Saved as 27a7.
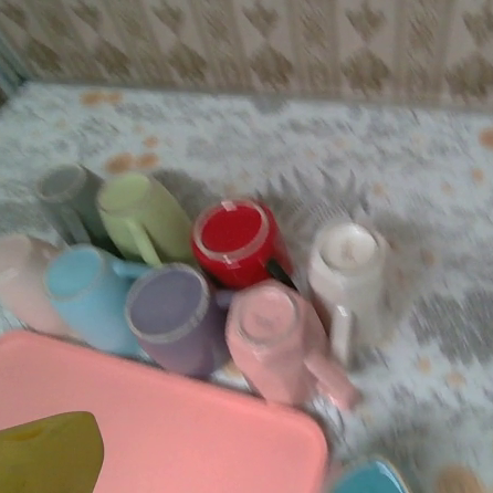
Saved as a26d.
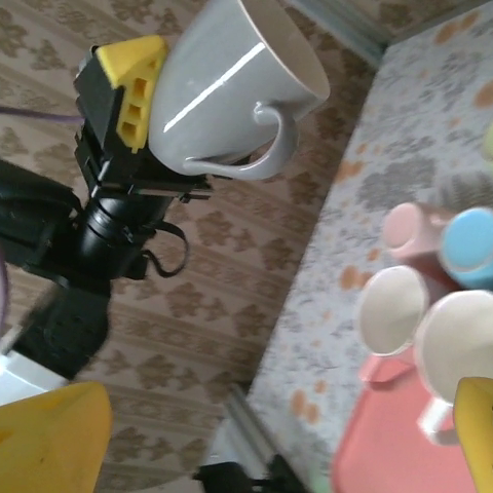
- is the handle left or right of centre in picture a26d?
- Right.
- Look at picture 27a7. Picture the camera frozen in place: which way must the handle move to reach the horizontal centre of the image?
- Left.
